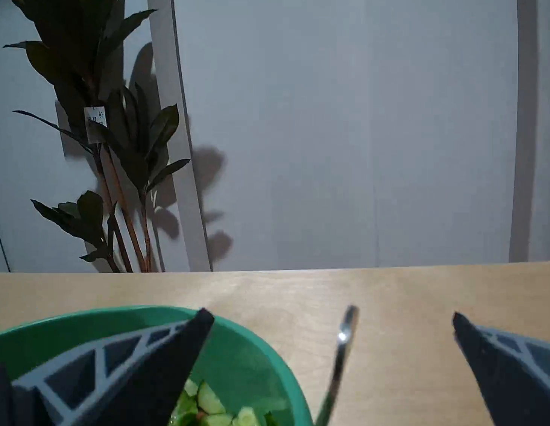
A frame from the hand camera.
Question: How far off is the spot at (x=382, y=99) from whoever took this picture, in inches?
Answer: 49 in

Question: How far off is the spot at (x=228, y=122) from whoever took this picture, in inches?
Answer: 62 in

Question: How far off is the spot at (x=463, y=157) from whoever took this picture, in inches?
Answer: 48 in

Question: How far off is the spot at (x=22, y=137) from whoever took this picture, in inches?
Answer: 72 in

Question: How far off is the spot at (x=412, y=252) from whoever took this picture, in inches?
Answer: 53 in

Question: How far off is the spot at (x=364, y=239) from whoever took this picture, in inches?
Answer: 62 in

